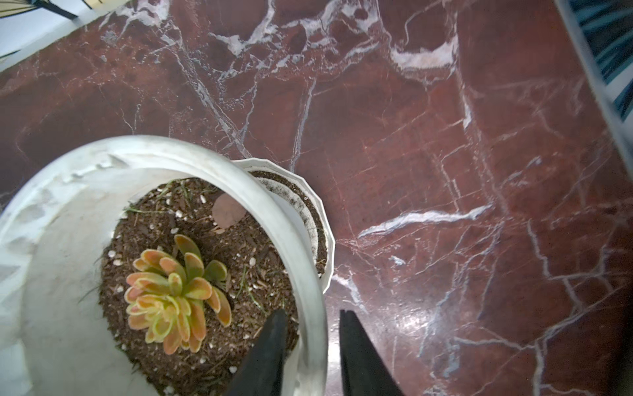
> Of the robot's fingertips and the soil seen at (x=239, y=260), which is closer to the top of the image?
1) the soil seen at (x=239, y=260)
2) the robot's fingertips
1
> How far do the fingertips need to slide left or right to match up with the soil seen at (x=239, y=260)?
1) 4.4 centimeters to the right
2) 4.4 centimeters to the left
2
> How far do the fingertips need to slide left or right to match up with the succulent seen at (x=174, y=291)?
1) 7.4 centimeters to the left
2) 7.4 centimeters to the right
1
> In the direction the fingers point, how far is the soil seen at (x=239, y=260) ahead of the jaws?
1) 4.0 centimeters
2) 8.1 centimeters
1
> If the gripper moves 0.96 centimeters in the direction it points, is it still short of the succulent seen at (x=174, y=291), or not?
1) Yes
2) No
1
